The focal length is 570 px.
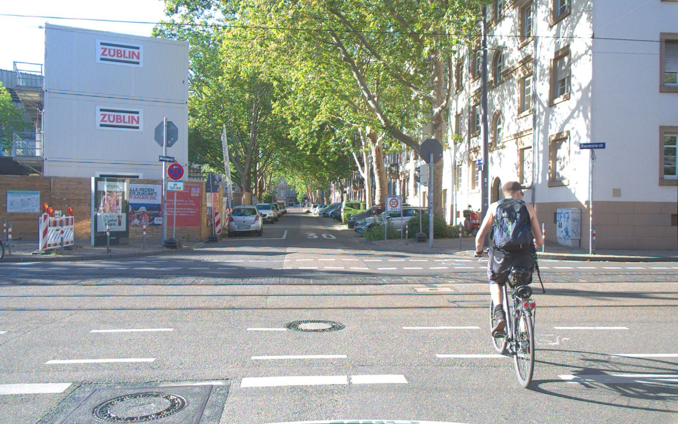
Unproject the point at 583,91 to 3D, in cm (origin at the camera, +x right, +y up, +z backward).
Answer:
(881, 413, -2106)

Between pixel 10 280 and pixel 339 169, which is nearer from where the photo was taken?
pixel 10 280

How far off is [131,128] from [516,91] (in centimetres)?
1812

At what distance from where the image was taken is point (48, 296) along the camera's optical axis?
9.83 meters

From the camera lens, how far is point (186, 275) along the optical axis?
13.2 meters

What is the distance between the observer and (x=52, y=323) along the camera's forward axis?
24.8ft

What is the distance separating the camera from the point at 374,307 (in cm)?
904

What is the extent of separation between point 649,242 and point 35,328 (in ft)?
65.7

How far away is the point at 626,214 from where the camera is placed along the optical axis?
20.5 meters

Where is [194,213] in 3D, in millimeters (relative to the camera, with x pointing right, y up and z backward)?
(-6559, -194, -24984)

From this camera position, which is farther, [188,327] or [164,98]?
[164,98]

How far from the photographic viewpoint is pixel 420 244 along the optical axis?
22.7 m

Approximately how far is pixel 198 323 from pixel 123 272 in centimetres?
705

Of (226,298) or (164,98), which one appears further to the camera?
(164,98)

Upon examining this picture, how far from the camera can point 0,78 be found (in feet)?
212

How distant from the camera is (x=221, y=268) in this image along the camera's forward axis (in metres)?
14.8

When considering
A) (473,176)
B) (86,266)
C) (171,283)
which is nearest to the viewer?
(171,283)

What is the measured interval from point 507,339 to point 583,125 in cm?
1784

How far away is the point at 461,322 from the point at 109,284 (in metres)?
7.45

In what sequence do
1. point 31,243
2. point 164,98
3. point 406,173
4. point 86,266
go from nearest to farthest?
point 86,266 → point 31,243 → point 164,98 → point 406,173

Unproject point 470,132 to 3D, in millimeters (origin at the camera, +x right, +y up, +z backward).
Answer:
(7625, 4364, -34437)

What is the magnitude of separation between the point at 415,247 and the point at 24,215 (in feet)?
52.2

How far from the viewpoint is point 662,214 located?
2060cm
